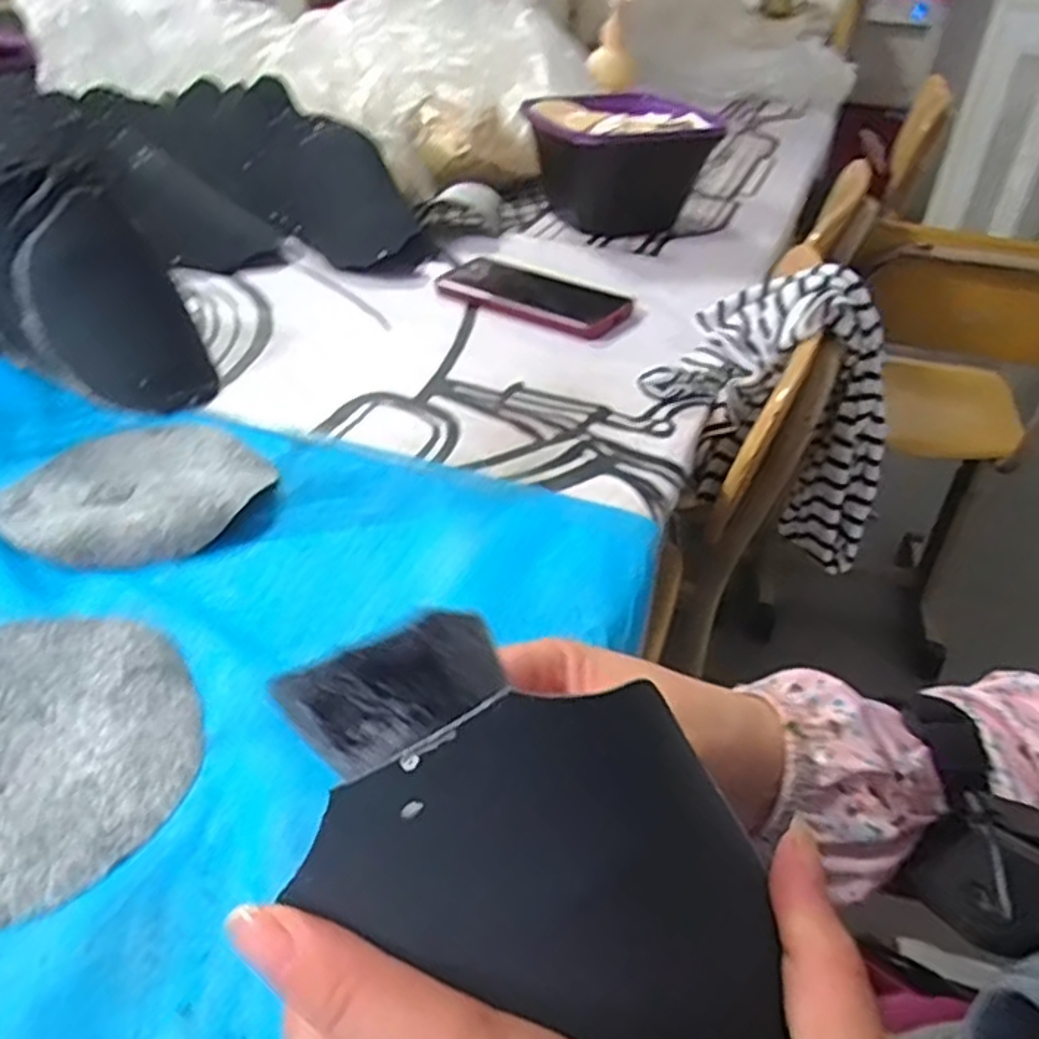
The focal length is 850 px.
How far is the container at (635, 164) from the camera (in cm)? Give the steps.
Edge pixels: (529, 128), (725, 128)
Real size ≈ 20.2 cm
Size in pixels = 725 - 529 = 196 px
Distance from the camera = focal length × real size / size in pixels = 850 × 20.2 / 196 = 87.6 cm
